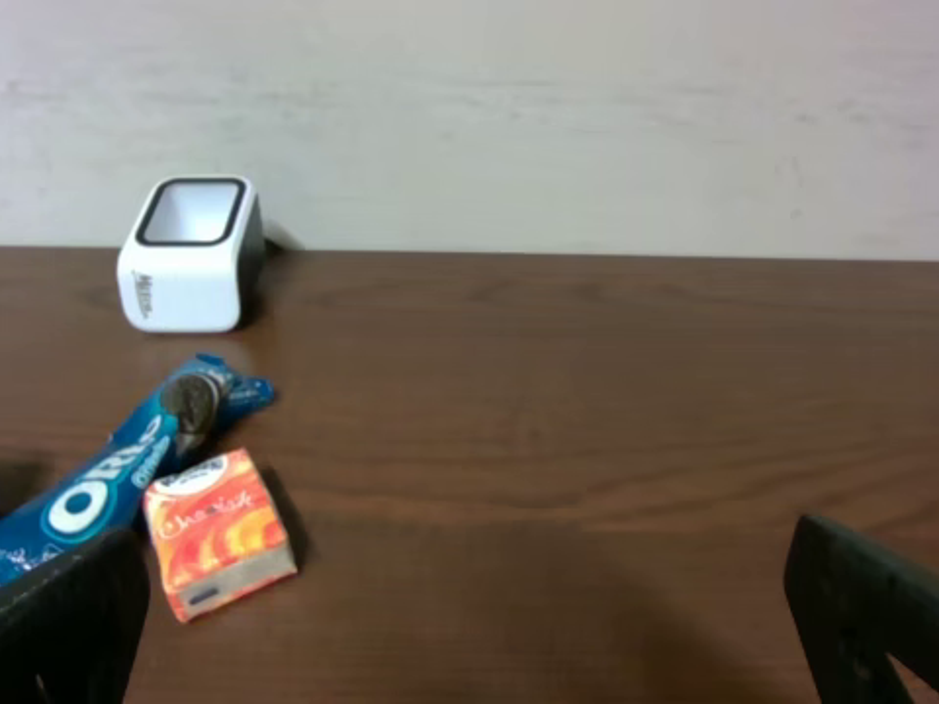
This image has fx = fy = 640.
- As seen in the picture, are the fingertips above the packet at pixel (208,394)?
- no
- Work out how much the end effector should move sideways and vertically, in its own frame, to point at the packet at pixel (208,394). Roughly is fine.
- 142 millimetres left, 101 millimetres down
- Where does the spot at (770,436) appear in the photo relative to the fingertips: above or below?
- above
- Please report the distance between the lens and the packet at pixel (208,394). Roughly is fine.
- around 358 millimetres
